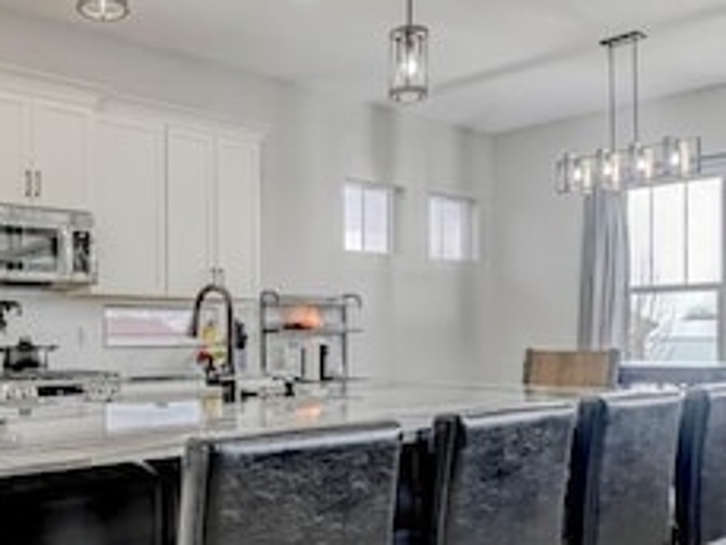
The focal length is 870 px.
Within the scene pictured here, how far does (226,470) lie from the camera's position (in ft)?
4.35

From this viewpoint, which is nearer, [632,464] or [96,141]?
[632,464]

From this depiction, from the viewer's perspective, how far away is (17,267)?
4.25 meters

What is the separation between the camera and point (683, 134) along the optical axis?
7393 mm

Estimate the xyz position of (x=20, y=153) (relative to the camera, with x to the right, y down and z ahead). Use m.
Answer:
(-1.83, -0.63, 4.36)

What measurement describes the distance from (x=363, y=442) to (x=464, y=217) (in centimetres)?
692

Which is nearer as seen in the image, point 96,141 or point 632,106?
point 96,141

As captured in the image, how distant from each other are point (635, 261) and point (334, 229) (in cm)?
258

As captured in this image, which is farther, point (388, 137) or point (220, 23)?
point (388, 137)

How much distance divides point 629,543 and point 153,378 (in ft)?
11.4

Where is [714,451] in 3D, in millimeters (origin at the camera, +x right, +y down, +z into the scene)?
(980, 524, 2760)

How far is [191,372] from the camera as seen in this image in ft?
18.2

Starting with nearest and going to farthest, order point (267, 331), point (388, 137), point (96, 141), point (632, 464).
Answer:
point (632, 464) → point (96, 141) → point (267, 331) → point (388, 137)

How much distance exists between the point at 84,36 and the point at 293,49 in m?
1.38

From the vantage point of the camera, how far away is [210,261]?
5414mm

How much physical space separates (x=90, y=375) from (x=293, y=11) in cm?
239

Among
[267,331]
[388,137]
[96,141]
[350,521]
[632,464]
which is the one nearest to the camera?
[350,521]

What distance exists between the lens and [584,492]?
227cm

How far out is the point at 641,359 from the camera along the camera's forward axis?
763 cm

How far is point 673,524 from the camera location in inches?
109

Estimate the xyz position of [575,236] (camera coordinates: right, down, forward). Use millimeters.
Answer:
(1735, -304, 8028)

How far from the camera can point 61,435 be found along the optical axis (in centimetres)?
174

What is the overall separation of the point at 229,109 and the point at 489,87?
205 cm
